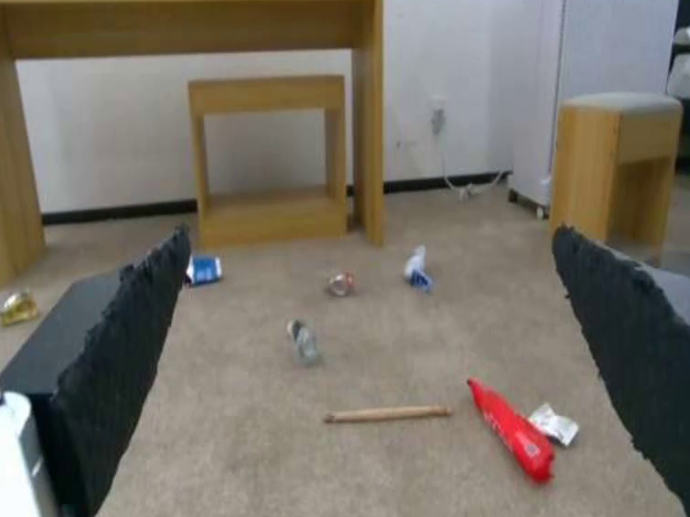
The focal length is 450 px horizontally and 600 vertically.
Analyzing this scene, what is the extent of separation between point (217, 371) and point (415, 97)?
1587mm

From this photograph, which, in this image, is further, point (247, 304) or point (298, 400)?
point (247, 304)

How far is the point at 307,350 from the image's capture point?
1.02 m

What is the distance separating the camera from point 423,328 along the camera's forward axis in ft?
3.86

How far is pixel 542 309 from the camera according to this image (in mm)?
1253

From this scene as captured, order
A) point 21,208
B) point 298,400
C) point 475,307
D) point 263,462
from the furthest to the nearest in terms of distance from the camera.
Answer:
point 21,208
point 475,307
point 298,400
point 263,462

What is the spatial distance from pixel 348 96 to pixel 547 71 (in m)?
0.89

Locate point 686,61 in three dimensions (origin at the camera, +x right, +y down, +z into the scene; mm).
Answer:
(1854, -804, 2388)

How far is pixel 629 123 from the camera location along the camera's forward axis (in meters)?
1.43

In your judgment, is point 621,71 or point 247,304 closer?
point 247,304

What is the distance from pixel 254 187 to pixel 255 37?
571 millimetres

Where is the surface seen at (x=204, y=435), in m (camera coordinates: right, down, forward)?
(-0.275, 0.260, 0.861)

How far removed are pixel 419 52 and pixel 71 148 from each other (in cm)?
166.7

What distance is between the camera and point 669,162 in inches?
61.48

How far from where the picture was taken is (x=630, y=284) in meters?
0.10

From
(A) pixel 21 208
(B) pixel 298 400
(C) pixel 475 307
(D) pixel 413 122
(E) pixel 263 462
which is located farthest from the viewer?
(D) pixel 413 122

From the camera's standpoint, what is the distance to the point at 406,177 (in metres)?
2.31

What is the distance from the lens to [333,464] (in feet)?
2.61

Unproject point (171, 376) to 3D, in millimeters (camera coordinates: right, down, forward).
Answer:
(-404, 206, 1018)

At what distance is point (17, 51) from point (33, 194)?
40.0 cm

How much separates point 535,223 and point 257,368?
133.2 centimetres

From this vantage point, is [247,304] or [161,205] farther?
[161,205]

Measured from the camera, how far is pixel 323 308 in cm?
128.1
